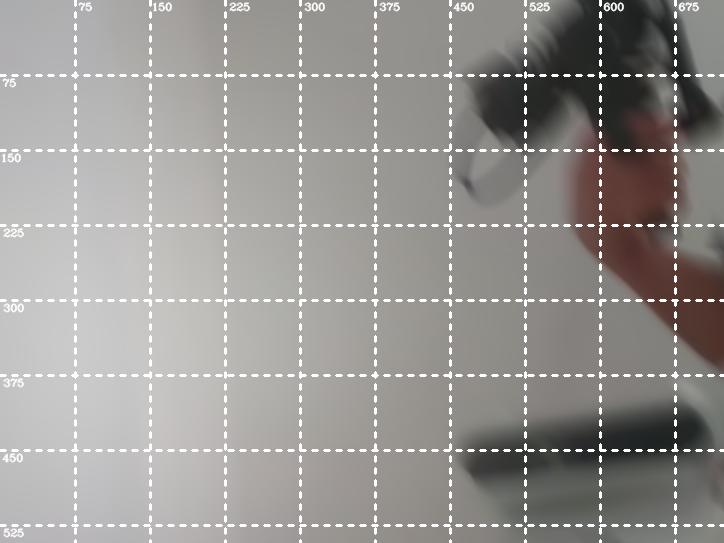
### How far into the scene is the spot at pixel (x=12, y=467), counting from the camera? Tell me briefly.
Roughly 1.05m from the viewpoint.

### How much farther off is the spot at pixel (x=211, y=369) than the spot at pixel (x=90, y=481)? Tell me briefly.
Looks like 0.49m.

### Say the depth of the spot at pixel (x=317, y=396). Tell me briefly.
Its depth is about 1.79m.

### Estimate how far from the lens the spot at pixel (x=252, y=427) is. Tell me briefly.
About 1.79m from the camera.

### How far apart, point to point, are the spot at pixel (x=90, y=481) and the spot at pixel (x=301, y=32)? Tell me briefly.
About 0.82m apart.

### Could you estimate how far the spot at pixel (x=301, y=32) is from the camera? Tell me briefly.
Approximately 1.85m.

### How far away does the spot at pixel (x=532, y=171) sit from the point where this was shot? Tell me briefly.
1.80m.

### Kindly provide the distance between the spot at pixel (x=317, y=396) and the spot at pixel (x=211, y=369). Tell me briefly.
I'd say 0.15m.

